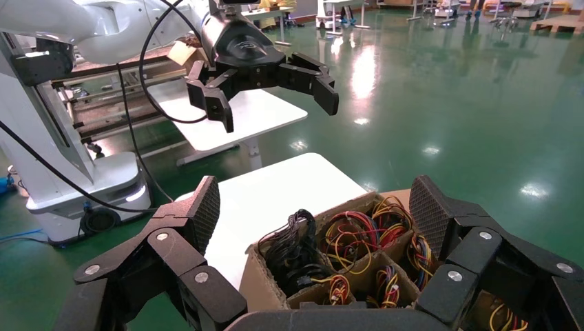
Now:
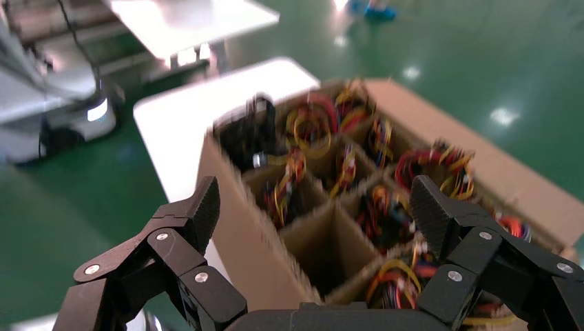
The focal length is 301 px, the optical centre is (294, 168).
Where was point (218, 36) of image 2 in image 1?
[252, 134]
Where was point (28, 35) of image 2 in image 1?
[87, 128]
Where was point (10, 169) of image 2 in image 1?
[49, 249]
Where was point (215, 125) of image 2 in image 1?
[260, 242]
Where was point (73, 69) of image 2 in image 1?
[119, 156]
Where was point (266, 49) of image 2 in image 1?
[292, 134]
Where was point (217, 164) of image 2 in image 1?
[262, 283]
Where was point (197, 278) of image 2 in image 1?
on the gripper
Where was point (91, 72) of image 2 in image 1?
[134, 158]
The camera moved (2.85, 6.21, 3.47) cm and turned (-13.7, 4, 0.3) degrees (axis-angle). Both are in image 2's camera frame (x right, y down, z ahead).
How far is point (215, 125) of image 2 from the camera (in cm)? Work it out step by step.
In image 1: (260, 242)
Lens distortion: small
Corrected for the turn = (260, 242) rotated by (13.7, -4, -0.3) degrees = (240, 169)
Shift in y = 169 - 125 = 44 px
Pixels from centre = 169 - 168 = 1 px
Depth = (focal length · move down - pixels from centre · move ahead) / shift = (301 · 6.21 - 1 · 3.47) / 44 = (1869.21 - 3.47) / 44 = 1865.74 / 44 = 42.4 cm
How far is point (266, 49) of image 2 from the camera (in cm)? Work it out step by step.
In image 1: (292, 134)
Lens distortion: small
Corrected for the turn = (292, 134) rotated by (13.7, -4, -0.3) degrees = (270, 57)
Shift in y = 57 - 49 = 8 px, too small to triangulate
Depth by eye ≈ 239.0 cm
